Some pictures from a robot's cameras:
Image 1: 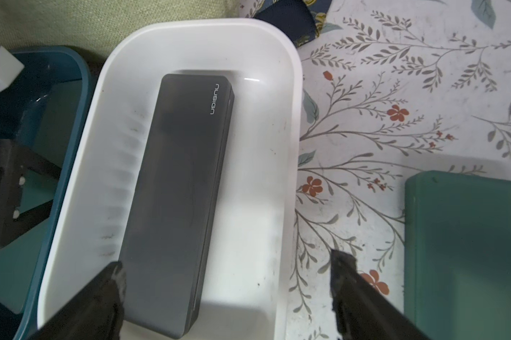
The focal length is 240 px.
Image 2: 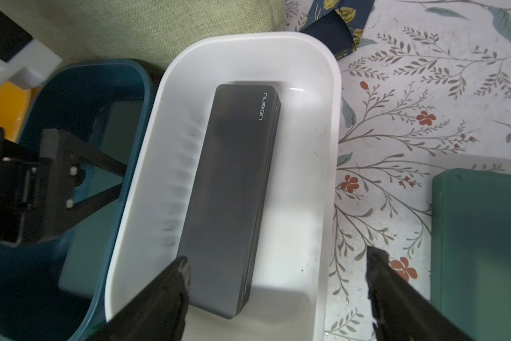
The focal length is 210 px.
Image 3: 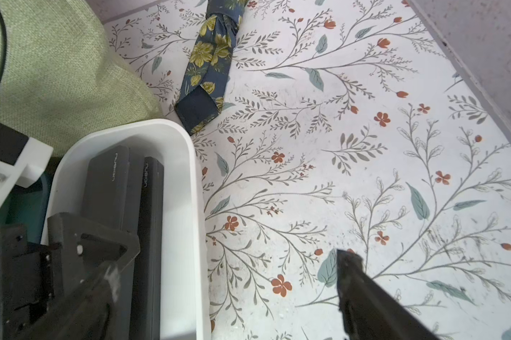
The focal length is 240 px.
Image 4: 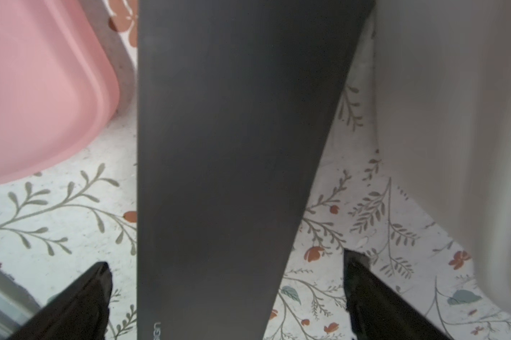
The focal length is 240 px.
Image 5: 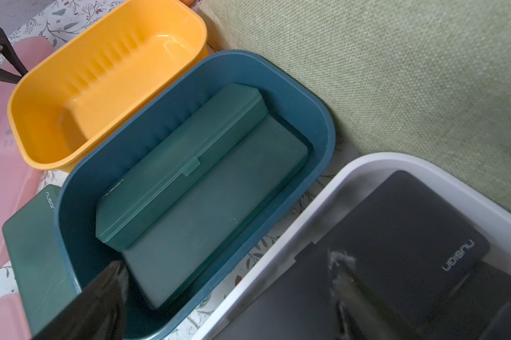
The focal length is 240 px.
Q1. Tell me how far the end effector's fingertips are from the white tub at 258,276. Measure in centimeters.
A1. about 8.5 cm

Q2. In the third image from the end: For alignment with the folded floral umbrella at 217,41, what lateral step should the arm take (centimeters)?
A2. left: 1.7 cm

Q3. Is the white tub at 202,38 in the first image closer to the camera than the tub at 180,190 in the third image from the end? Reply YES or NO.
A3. YES

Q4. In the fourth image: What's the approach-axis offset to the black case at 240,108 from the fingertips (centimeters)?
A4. about 1.3 cm

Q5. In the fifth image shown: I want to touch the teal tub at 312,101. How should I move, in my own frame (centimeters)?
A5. right: 7.4 cm, then up: 2.2 cm, then forward: 14.4 cm

